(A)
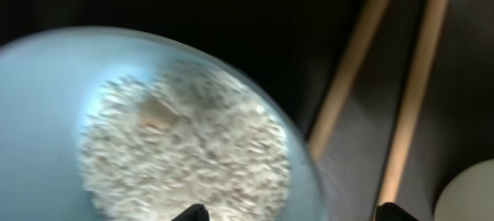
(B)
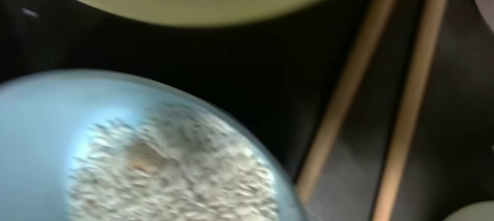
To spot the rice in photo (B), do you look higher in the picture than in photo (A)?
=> no
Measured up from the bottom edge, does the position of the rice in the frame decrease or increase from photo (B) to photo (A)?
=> increase
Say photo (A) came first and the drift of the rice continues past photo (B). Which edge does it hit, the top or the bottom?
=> the bottom
